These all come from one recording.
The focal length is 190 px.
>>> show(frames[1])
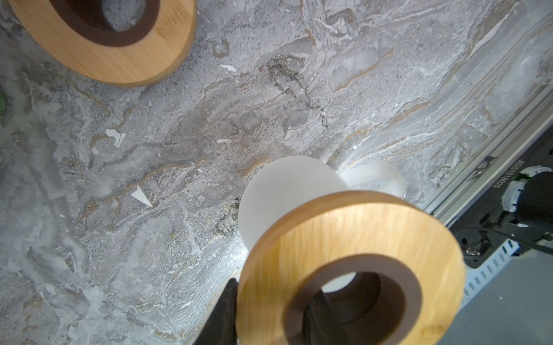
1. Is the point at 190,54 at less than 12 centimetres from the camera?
no
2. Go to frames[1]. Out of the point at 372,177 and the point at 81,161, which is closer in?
the point at 81,161
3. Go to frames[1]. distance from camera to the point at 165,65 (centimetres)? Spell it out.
thirteen centimetres
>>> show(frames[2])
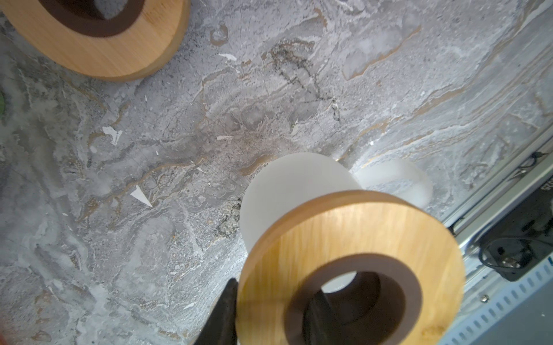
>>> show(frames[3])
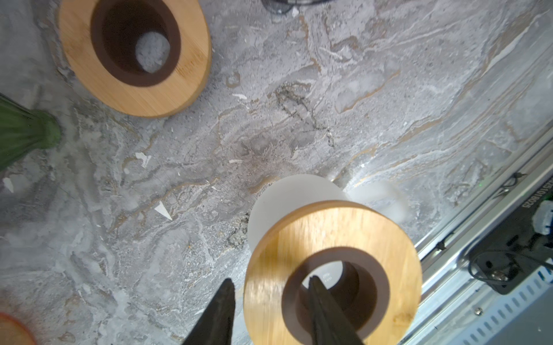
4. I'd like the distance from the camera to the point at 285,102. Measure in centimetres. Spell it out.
eighteen centimetres
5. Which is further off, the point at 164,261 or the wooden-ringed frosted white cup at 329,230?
the point at 164,261
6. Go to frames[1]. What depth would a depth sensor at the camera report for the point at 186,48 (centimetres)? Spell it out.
thirteen centimetres
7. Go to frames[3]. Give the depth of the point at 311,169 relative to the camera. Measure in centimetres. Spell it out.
nineteen centimetres
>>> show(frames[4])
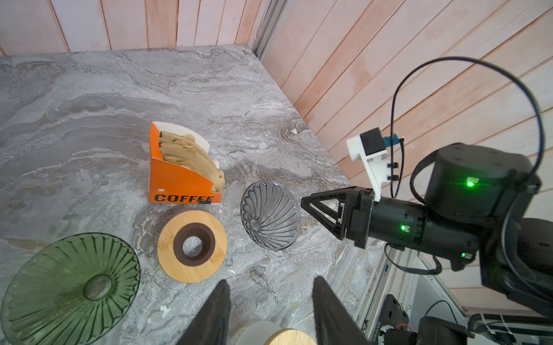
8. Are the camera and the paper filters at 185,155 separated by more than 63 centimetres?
no
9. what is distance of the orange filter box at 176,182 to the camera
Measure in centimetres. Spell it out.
twenty-seven centimetres
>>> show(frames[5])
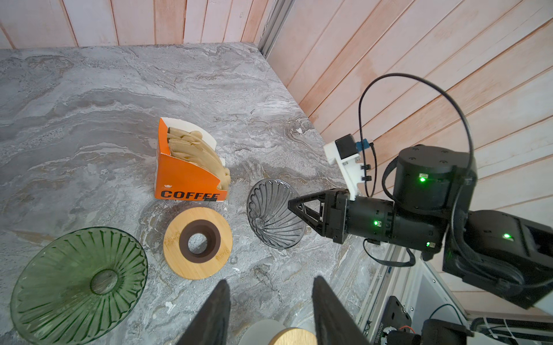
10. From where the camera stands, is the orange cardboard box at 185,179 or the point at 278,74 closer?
the orange cardboard box at 185,179
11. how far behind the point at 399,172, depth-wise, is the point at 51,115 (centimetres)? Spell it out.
five centimetres
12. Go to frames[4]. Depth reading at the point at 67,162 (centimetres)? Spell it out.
twenty-eight centimetres
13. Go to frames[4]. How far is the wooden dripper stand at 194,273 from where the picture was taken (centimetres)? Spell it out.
twenty-eight centimetres
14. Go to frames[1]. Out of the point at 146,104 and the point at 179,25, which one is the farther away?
the point at 146,104
